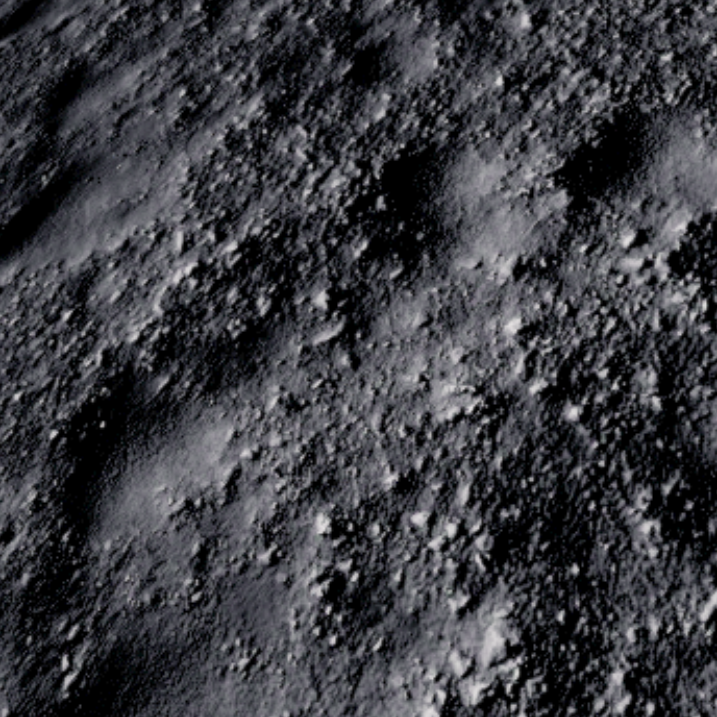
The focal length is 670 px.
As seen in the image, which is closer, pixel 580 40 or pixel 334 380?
pixel 334 380

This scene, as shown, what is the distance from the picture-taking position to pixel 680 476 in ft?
7.87

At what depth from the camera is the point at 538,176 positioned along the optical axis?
12.0 ft

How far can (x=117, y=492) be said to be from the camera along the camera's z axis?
128 inches

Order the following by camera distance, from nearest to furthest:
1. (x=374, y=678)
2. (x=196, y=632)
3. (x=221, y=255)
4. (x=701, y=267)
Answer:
(x=374, y=678), (x=196, y=632), (x=701, y=267), (x=221, y=255)

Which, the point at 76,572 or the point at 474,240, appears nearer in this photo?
the point at 76,572

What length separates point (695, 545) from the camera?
2230 mm

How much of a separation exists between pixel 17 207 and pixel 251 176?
85.6 inches

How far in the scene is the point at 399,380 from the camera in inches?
122

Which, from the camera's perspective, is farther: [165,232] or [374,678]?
[165,232]

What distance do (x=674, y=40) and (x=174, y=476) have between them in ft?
11.5

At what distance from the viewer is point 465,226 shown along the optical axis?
360 centimetres

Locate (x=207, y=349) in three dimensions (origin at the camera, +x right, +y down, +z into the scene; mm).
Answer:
(-835, -31, 3696)

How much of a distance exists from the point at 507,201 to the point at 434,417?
1.33 m

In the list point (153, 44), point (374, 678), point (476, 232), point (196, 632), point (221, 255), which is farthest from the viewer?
point (153, 44)

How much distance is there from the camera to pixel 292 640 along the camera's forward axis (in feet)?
8.10

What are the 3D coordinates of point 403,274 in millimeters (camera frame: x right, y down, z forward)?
(225, -406, 3537)

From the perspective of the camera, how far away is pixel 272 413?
10.7 ft

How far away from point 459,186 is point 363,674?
2603mm

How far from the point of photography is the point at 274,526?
2834 mm

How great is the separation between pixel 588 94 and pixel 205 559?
3.17m

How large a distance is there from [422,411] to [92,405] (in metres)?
1.95

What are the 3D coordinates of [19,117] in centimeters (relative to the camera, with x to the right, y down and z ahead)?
(-312, -215, 644)
